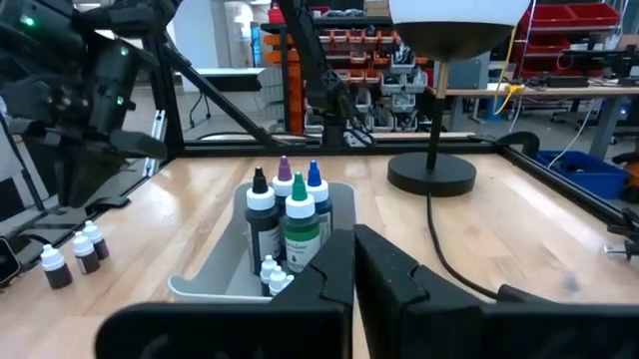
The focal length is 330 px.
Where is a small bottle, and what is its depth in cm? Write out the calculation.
Pixel: (54, 264)
Edge pixels: (46, 244), (63, 287)
Apparent size = √((63 − 46)² + (287 − 244)²) = 46 px
Physical size ≈ 4.9 cm
Distance = focal length × physical size / apparent size = 330 × 4.9 / 46 = 35.2 cm
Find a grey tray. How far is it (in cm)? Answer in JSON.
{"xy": [225, 283], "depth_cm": 32.4}
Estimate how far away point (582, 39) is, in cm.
335.2
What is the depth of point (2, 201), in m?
2.037
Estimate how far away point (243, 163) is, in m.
0.686
